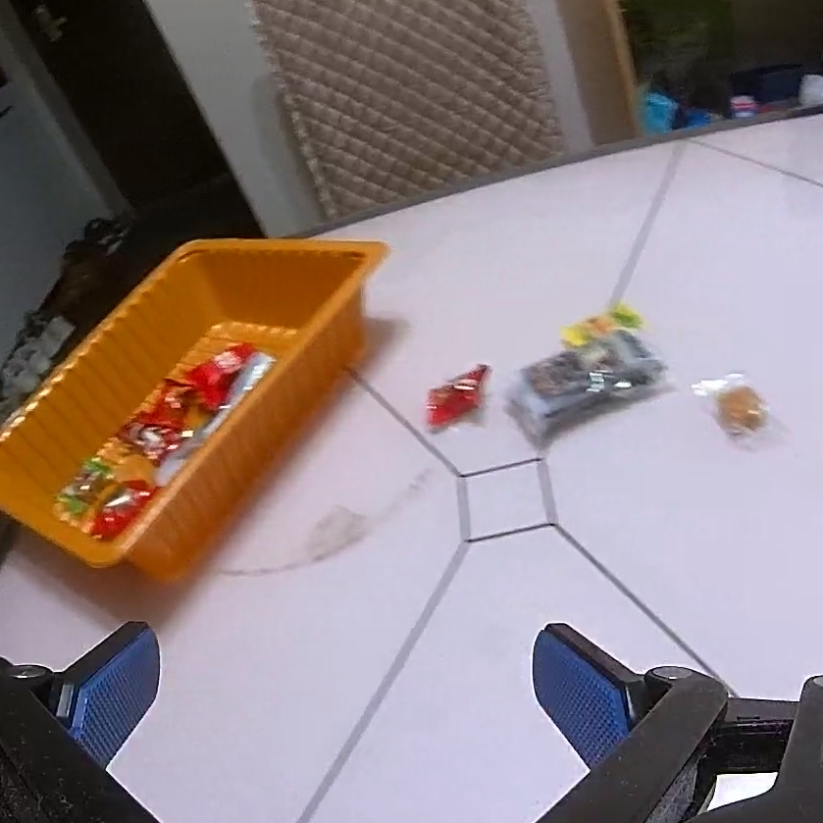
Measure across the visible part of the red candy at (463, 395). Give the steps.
Physical span ≈ 4.1 cm
Edges: (426, 416), (486, 384)
Span in pixels = √((486 − 426)² + (416 − 384)²) = 68 px
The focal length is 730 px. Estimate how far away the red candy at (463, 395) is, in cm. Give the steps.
Depth = focal length × physical span ÷ span in pixels = 730 × 4.1 ÷ 68 = 44.0 cm
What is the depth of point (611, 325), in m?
0.415
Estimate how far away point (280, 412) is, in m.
0.445
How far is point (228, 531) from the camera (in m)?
0.436
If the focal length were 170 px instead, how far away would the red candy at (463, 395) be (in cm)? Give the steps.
Depth = focal length × physical span ÷ span in pixels = 170 × 4.1 ÷ 68 = 10.2 cm
